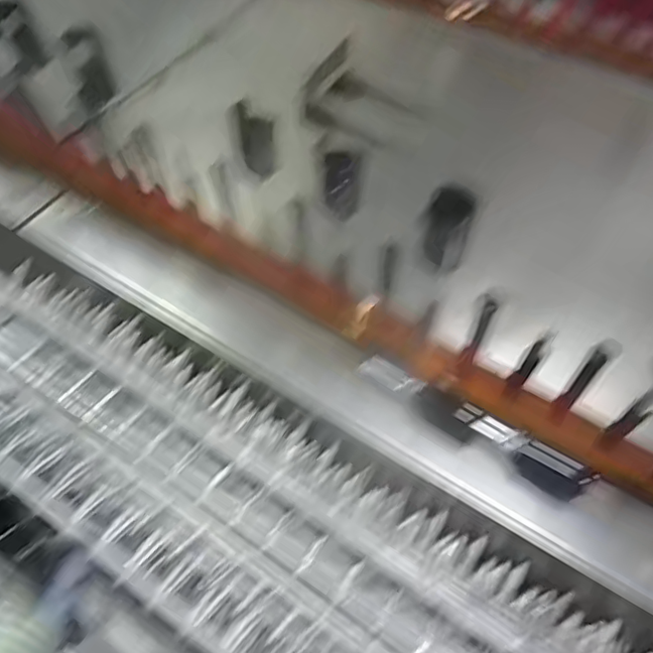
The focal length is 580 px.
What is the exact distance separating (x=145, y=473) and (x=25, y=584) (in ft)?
0.769

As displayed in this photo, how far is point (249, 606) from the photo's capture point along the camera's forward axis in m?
0.602

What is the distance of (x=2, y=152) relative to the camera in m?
0.885

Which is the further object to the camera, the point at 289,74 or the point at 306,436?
the point at 289,74

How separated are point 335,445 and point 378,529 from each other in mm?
118

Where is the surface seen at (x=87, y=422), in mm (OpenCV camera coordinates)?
(-300, 121, 722)

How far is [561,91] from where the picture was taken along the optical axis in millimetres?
967

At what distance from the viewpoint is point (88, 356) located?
0.746 meters

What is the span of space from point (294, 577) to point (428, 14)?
2.963ft

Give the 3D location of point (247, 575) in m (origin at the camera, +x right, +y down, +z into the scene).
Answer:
(-0.084, 0.266, 0.615)

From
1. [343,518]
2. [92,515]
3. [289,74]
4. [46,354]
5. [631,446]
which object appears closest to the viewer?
[631,446]

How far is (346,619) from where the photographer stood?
1.931ft

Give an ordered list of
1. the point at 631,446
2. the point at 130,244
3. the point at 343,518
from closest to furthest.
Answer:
the point at 631,446 < the point at 343,518 < the point at 130,244

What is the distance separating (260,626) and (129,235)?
58.5 cm

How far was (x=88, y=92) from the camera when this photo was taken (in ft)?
2.189

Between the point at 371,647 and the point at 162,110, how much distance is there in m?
0.857

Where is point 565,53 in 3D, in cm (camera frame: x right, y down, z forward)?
(39.2, -44.6, 94.3)

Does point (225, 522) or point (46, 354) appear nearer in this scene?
point (225, 522)

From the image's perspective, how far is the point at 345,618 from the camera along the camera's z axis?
589 mm

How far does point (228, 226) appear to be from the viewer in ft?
2.327

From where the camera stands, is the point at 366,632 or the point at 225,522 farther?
the point at 225,522

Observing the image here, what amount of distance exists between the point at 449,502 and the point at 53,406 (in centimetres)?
50.5

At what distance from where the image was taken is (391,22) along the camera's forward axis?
3.184ft
